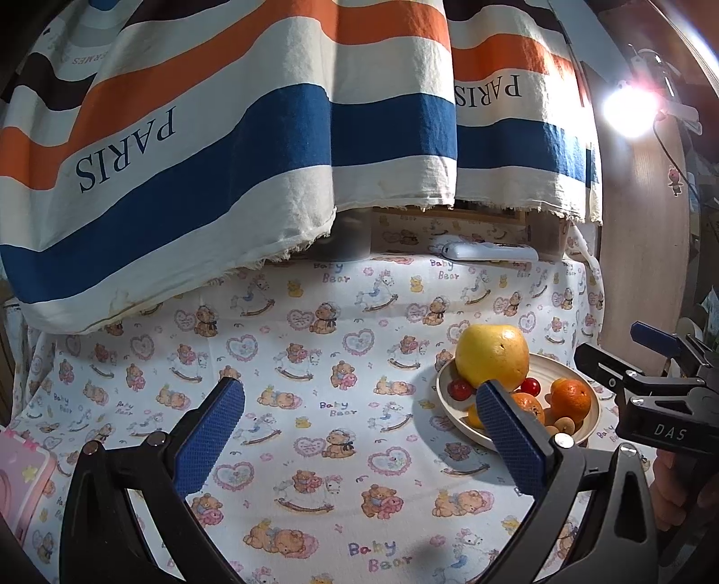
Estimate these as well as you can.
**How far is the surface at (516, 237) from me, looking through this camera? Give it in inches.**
17.5 inches

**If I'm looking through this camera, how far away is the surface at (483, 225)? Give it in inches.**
17.7 inches

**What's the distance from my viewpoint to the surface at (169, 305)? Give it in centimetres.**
25.0 centimetres

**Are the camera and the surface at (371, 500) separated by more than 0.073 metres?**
Yes

